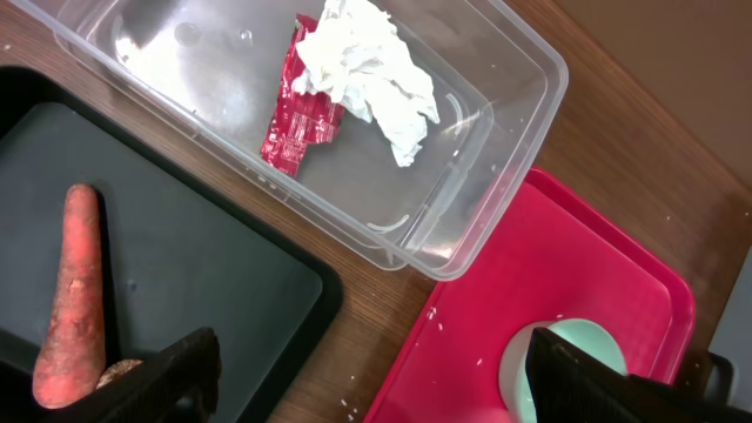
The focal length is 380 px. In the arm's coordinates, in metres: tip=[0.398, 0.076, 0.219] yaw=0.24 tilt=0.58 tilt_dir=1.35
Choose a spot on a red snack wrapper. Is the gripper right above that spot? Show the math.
Red snack wrapper: pixel (307, 118)
Where the gripper would land: (298, 268)
Error right in the image ≈ 0.002 m
Error up in the image ≈ 0.118 m
Image right, in the arm's axes = (cos(yaw), sin(yaw)) = (cos(0.24), sin(0.24)) = (0.971, 0.238)
Image up, in the arm's axes = (-sin(yaw), cos(yaw)) = (-0.238, 0.971)
Move = error right × image right + error up × image up = 0.002 × (0.971, 0.238) + 0.118 × (-0.238, 0.971) = (-0.026, 0.115) m
New position = tip + move = (0.398, 0.076) + (-0.026, 0.115) = (0.372, 0.191) m
Distance to move = √((-0.026)² + 0.115²) = 0.118 m
Lined up (within 0.02 m)? 0.118 ≥ 0.02, so no
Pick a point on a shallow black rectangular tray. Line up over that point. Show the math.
Shallow black rectangular tray: pixel (205, 269)
Where the gripper would land: (298, 268)
Error right in the image ≈ -0.071 m
Error up in the image ≈ 0.000 m
Image right, in the arm's axes = (cos(yaw), sin(yaw)) = (cos(0.24), sin(0.24)) = (0.971, 0.238)
Image up, in the arm's axes = (-sin(yaw), cos(yaw)) = (-0.238, 0.971)
Move = error right × image right + error up × image up = -0.071 × (0.971, 0.238) + 0.000 × (-0.238, 0.971) = (-0.069, -0.017) m
New position = tip + move = (0.398, 0.076) + (-0.069, -0.017) = (0.329, 0.059) m
Distance to move = √((-0.069)² + (-0.017)²) = 0.071 m
Lined up before the move (within 0.02 m)? 0.071 ≥ 0.02, so no
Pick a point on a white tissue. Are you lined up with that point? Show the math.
White tissue: pixel (354, 53)
Where the gripper would land: (298, 268)
Error right in the image ≈ 0.034 m
Error up in the image ≈ 0.164 m
Image right, in the arm's axes = (cos(yaw), sin(yaw)) = (cos(0.24), sin(0.24)) = (0.971, 0.238)
Image up, in the arm's axes = (-sin(yaw), cos(yaw)) = (-0.238, 0.971)
Move = error right × image right + error up × image up = 0.034 × (0.971, 0.238) + 0.164 × (-0.238, 0.971) = (-0.006, 0.167) m
New position = tip + move = (0.398, 0.076) + (-0.006, 0.167) = (0.392, 0.243) m
Distance to move = √((-0.006)² + 0.167²) = 0.167 m
Lined up (within 0.02 m)? 0.167 ≥ 0.02, so no
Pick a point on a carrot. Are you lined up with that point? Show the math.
Carrot: pixel (68, 368)
Where the gripper would land: (298, 268)
Error right in the image ≈ -0.145 m
Error up in the image ≈ -0.057 m
Image right, in the arm's axes = (cos(yaw), sin(yaw)) = (cos(0.24), sin(0.24)) = (0.971, 0.238)
Image up, in the arm's axes = (-sin(yaw), cos(yaw)) = (-0.238, 0.971)
Move = error right × image right + error up × image up = -0.145 × (0.971, 0.238) + (-0.057) × (-0.238, 0.971) = (-0.127, -0.090) m
New position = tip + move = (0.398, 0.076) + (-0.127, -0.090) = (0.271, -0.014) m
Distance to move = √((-0.127)² + (-0.090)²) = 0.156 m
Lined up (within 0.02 m)? 0.156 ≥ 0.02, so no
